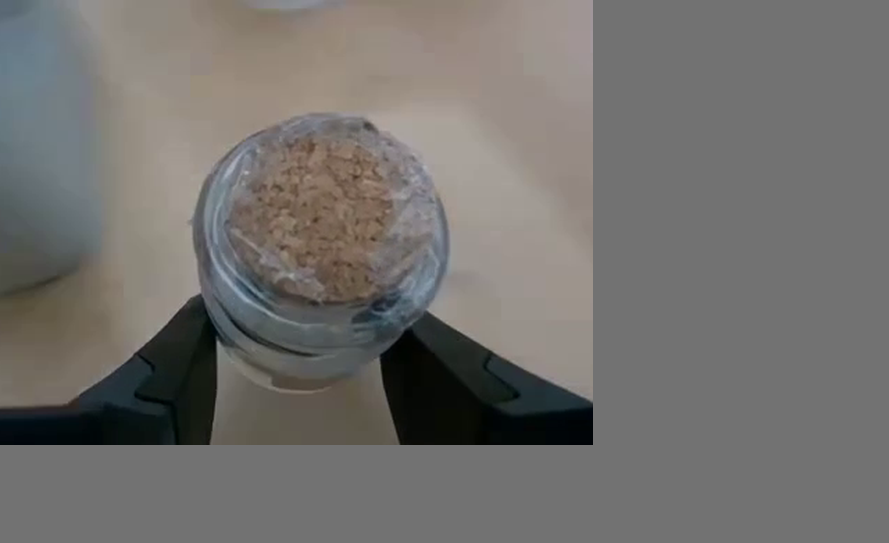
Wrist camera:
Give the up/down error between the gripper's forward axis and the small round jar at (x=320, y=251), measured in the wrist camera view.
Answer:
That's 3.1 cm up, gripper frame.
